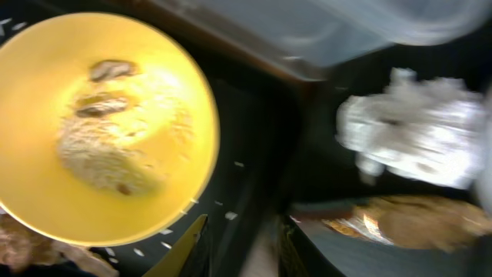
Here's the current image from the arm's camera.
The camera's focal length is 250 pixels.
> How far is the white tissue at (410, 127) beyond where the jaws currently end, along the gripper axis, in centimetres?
7.0 centimetres in the pointing direction.
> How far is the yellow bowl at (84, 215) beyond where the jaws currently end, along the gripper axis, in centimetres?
4.4 centimetres in the pointing direction.
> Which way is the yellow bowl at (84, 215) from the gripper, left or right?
I'm going with left.
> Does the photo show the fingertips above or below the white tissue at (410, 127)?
The fingertips appear below the white tissue at (410, 127) in the photo.
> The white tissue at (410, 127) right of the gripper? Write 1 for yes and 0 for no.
1
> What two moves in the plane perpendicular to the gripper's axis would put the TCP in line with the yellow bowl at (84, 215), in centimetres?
Shift 9.8 centimetres to the left and 3.6 centimetres down.
